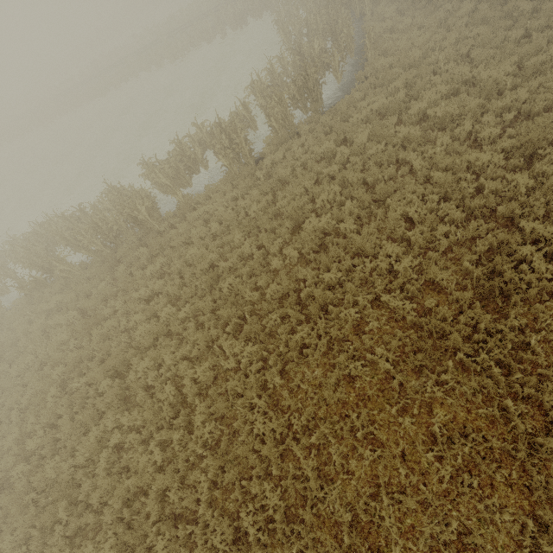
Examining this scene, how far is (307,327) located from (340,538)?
415 cm

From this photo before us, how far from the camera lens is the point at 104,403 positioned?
8672 mm

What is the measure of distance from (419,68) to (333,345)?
441 inches

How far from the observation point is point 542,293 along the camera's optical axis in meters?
5.98

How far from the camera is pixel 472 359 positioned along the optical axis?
5438 mm

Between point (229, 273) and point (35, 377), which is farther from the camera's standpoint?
point (35, 377)

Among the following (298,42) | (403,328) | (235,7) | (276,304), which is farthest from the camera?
(235,7)

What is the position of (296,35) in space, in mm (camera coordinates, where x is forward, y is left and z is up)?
(16938, -1244, 14741)

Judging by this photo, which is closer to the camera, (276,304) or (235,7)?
(276,304)

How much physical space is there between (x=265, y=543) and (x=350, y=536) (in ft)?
5.48

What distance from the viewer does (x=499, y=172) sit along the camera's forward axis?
7.38m

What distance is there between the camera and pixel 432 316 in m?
5.99

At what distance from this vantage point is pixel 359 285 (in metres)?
7.67

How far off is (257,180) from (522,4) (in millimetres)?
11690

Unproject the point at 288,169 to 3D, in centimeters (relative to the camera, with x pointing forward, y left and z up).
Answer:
(1081, -46, 417)

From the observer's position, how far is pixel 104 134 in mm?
25625

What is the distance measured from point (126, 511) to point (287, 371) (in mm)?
5201

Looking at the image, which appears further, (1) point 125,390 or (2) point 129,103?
(2) point 129,103

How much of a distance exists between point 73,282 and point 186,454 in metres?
9.35

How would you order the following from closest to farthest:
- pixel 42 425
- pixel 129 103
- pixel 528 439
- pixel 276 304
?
pixel 528 439
pixel 276 304
pixel 42 425
pixel 129 103

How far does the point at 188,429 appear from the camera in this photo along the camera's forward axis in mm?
7512

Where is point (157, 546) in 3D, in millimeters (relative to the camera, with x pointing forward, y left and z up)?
(5891, 2531, -5753)
